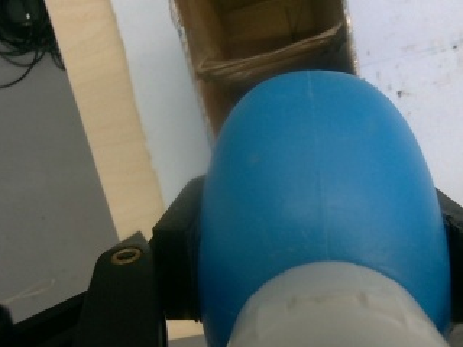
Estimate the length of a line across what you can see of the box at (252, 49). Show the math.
Real span ≈ 10.3 cm
Edge pixels: (191, 69), (346, 21)
Apparent span = √((346 - 191)² + (69 - 21)²) = 162 px
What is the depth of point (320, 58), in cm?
23.1
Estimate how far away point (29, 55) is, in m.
1.056
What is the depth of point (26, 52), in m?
1.053
